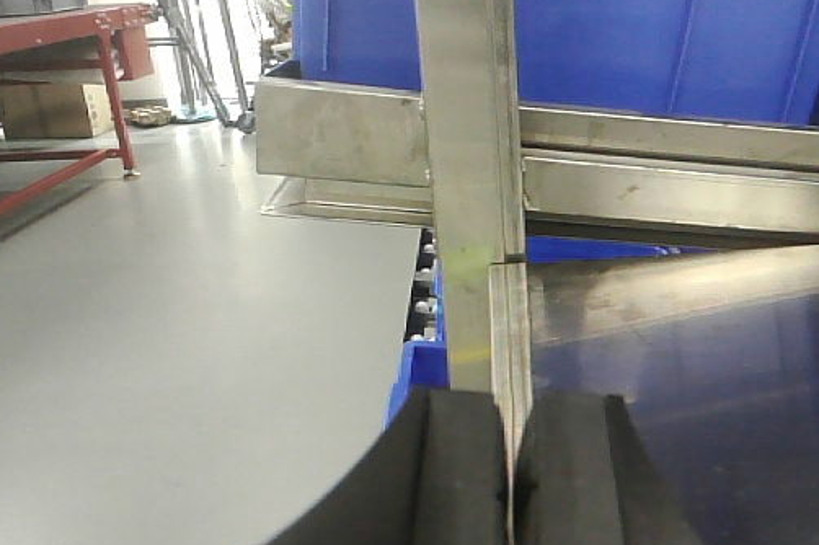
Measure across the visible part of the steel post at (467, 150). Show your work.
Real span: about 6.2 cm
Opposite edges: (429, 153), (520, 147)
Span in pixels = sqrt((520 - 429)^2 + (153 - 147)^2) = 91 px
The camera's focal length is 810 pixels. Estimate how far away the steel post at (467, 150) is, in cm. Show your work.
Distance = focal length * real span / span in pixels = 810 * 6.2 / 91 = 55.2 cm
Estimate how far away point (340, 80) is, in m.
0.635
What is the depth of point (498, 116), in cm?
53.7
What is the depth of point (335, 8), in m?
0.624
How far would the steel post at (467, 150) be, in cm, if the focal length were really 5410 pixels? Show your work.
Distance = focal length * real span / span in pixels = 5410 * 6.2 / 91 = 368.6 cm
